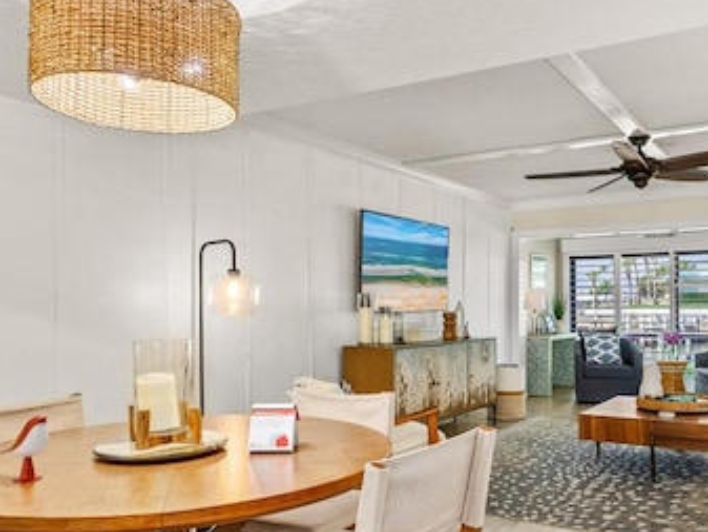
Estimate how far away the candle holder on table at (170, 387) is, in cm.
182.0
